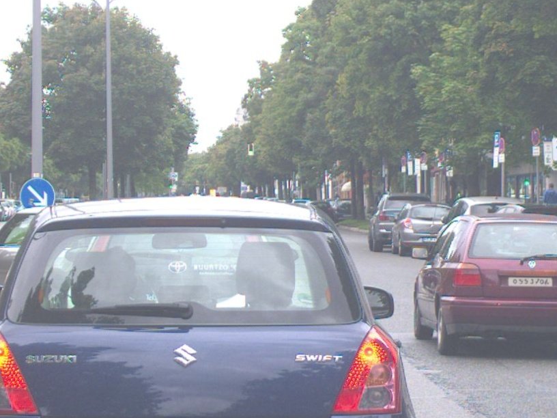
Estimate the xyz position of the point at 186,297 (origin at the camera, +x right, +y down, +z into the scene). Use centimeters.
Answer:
(-33, 31, 829)

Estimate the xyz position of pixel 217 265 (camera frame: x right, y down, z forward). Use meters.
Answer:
(-0.21, 0.19, 7.92)

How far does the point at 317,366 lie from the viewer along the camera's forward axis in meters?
7.98

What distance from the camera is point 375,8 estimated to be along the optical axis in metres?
72.8

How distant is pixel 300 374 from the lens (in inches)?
310

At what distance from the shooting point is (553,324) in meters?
21.8

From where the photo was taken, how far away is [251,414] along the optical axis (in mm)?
7878

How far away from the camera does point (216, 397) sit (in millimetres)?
7888

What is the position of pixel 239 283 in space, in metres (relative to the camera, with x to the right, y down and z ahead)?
(-0.13, 0.25, 8.10)

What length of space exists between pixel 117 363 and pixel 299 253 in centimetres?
113

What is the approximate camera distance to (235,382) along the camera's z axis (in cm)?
790

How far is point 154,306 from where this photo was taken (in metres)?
8.04

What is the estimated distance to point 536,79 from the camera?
52.5 m
